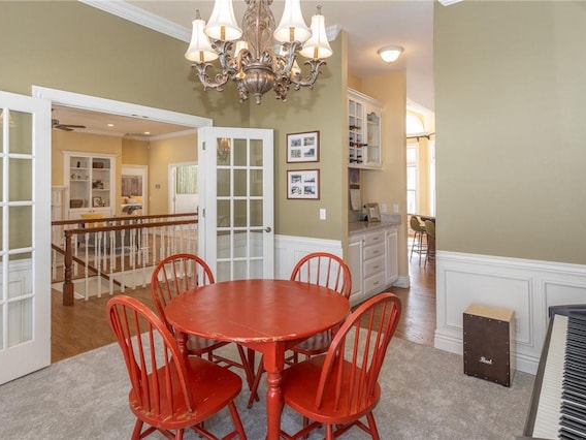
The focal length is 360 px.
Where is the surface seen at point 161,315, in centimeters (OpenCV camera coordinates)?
(-85, 61, 228)

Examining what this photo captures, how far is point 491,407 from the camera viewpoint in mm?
2177

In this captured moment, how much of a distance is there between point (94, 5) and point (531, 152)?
3.59m

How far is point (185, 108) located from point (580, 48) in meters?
3.27

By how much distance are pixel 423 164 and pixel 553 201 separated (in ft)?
23.2

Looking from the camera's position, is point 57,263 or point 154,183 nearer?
point 57,263

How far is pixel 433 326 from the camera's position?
11.6 ft

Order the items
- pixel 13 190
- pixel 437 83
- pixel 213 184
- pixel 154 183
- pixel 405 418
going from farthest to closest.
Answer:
1. pixel 154 183
2. pixel 213 184
3. pixel 437 83
4. pixel 13 190
5. pixel 405 418

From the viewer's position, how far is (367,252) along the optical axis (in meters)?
4.33

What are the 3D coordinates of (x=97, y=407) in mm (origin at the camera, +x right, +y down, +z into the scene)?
(-1205, 1154, 2184)

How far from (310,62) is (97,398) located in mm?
2540

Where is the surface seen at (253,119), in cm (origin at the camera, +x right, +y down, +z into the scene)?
(-48, -121, 426)

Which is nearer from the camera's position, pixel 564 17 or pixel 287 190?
pixel 564 17

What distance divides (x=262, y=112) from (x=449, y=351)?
3.12 m

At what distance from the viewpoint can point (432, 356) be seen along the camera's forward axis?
9.44ft

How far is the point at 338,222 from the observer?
12.0 ft

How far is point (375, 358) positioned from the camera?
1.49 m

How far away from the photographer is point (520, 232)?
2645 millimetres

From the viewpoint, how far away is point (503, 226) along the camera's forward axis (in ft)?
8.89

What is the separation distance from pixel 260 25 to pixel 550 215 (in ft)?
7.73

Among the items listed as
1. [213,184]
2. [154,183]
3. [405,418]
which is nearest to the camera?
[405,418]

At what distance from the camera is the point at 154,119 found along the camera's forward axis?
339cm

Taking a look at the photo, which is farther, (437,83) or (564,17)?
(437,83)
